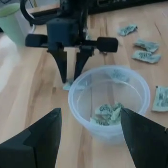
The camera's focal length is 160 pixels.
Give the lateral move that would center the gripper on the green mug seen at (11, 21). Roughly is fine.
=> 199 mm to the left
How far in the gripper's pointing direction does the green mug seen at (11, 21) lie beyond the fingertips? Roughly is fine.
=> 379 mm
